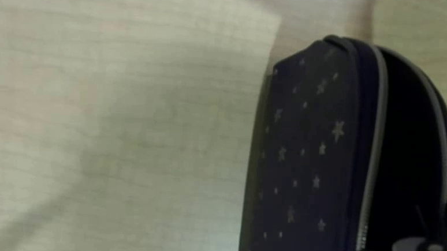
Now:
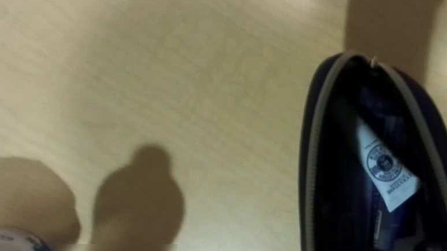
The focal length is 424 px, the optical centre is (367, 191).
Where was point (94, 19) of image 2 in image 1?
[172, 174]
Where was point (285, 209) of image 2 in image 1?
out of view
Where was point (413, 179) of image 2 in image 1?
moved
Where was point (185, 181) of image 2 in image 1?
out of view
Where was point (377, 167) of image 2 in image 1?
moved
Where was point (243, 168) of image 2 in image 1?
out of view
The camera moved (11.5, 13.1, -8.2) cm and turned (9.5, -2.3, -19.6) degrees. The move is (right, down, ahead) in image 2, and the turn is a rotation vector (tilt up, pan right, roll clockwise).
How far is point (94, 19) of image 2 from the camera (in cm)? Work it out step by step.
Match in image 1: (172, 174)
Lens distortion: small
With the camera's turn undone = (172, 174) rotated by (-9.5, 2.3, 19.6) degrees = (198, 182)
Parallax in y = 182 − 19 = 163 px
Pixels from centre = 182 − 191 = -9 px
Depth = (focal length × move down − pixels from centre × move ahead) / parallax = (424 × 13.1 − (-9) × (-8.2)) / 163 = (5554.4 − 73.8) / 163 = 5480.6 / 163 = 33.6 cm
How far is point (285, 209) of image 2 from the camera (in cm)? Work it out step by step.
Match in image 1: out of view, so can't triangulate
Depth by eye ≈ 39.2 cm
